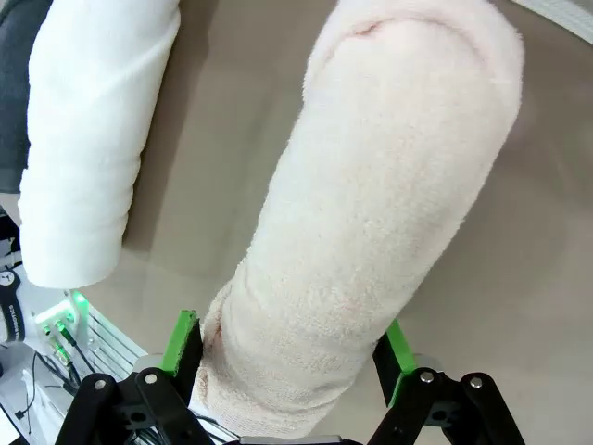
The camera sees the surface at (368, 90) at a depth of 82 millimetres.
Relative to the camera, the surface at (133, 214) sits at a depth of 214 millimetres.
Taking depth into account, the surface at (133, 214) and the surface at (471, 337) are 223 millimetres apart.
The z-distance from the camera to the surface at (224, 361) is 122 millimetres.
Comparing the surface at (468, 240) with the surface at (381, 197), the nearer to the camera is the surface at (381, 197).
